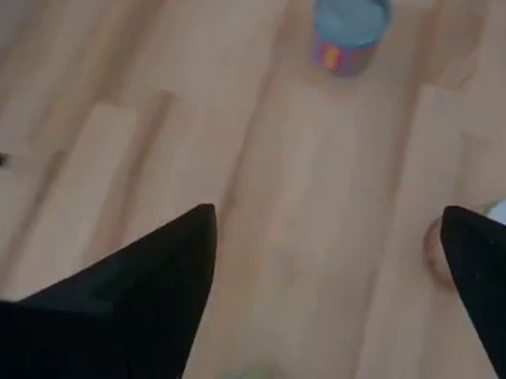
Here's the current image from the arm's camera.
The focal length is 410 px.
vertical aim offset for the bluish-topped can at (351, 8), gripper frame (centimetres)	5.5 up
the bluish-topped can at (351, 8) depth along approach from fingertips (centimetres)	26.0
